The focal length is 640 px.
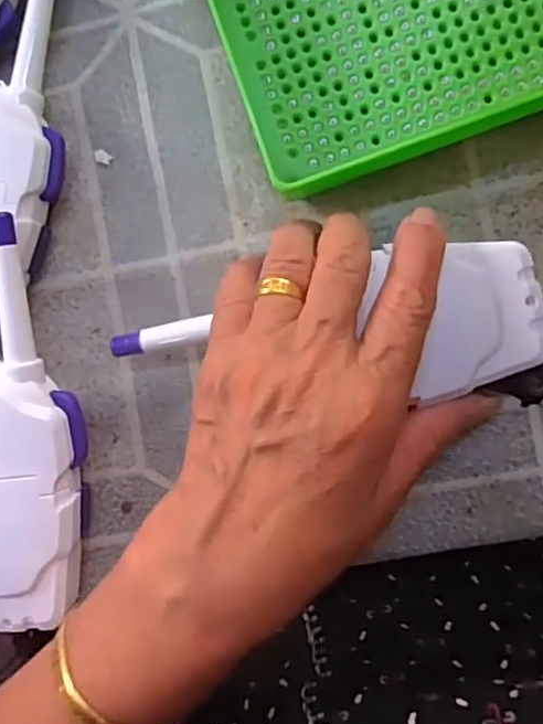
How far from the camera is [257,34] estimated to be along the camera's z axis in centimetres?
26.4

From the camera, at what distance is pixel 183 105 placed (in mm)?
279

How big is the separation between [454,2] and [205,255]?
14.8cm

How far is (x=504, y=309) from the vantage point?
0.24 m

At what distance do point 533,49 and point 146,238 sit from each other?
18.1 centimetres

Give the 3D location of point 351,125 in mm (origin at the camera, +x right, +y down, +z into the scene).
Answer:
(34, -100, 265)

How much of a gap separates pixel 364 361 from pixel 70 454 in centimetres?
12.6

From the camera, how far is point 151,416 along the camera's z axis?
288 mm

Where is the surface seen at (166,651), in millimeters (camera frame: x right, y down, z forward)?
(-34, 91, 212)

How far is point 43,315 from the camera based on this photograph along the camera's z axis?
0.29 meters

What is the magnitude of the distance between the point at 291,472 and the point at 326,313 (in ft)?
0.17

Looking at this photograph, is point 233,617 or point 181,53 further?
point 181,53

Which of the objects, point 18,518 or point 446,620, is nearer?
point 18,518

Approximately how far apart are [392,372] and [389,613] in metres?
0.13

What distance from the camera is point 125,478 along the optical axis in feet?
0.95

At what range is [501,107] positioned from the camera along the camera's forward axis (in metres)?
0.26

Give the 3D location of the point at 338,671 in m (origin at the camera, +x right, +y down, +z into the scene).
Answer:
(0.026, 0.121, 0.270)

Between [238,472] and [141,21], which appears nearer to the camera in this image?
[238,472]

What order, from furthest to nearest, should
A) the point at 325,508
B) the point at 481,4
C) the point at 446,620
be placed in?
the point at 446,620 > the point at 481,4 > the point at 325,508

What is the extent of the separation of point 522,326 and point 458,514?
0.280 ft

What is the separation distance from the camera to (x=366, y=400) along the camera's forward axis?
0.684 feet

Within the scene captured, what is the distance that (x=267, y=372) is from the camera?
0.21m

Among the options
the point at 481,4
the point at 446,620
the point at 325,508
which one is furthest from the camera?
the point at 446,620
